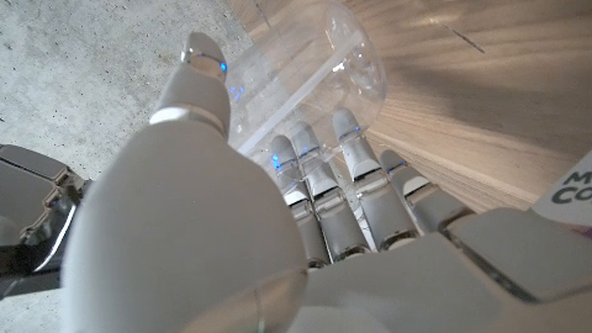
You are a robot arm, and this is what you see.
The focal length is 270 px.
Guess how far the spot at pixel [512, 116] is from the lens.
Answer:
16.7 centimetres
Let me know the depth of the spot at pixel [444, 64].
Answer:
18.9 centimetres
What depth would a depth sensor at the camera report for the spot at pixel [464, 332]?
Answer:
5.0 centimetres
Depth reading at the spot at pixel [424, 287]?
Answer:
5.8 centimetres
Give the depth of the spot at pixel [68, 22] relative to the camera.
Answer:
58.4 centimetres
